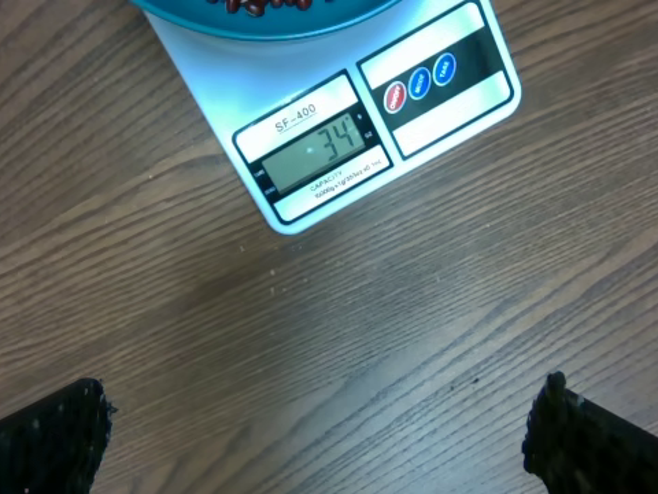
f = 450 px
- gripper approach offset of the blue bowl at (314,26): 93 mm.
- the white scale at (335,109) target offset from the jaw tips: 5 mm right, 36 mm up and 165 mm forward.
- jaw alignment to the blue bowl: 3 mm left and 73 mm up.
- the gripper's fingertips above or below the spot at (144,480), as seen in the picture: Above.
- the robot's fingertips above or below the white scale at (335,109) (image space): Below.
